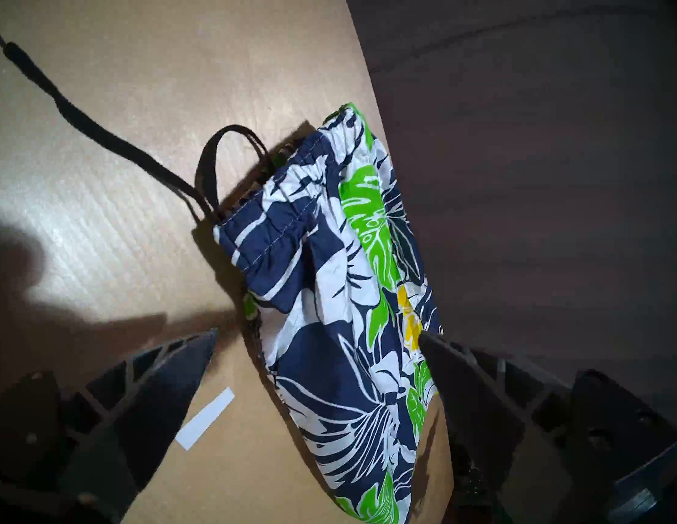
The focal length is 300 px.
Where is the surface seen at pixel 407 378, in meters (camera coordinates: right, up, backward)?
(0.092, -0.154, -0.387)

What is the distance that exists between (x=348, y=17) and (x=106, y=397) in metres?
0.43

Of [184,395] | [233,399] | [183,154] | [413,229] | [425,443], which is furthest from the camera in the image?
[413,229]

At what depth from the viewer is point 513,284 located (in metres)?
0.96

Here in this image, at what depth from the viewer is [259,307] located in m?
0.17

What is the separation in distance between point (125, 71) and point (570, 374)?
1454 mm

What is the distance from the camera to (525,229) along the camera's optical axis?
852mm

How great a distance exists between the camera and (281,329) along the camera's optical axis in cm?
17.9

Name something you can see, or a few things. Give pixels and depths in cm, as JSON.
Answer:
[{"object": "shorts", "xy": [343, 334], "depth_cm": 18.8}, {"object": "black drawstring", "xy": [98, 133], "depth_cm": 12.2}]

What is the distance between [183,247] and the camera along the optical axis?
0.535ft

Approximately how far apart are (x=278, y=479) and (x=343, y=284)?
0.17 meters

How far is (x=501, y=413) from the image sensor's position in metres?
0.07

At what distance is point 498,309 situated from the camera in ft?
3.42

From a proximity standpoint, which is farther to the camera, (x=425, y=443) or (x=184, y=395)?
(x=425, y=443)

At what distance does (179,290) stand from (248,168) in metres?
0.10

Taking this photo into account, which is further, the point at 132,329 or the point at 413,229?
the point at 413,229

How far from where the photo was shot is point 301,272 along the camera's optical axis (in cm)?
17.8

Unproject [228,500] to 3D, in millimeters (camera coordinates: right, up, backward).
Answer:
(-75, -166, -179)
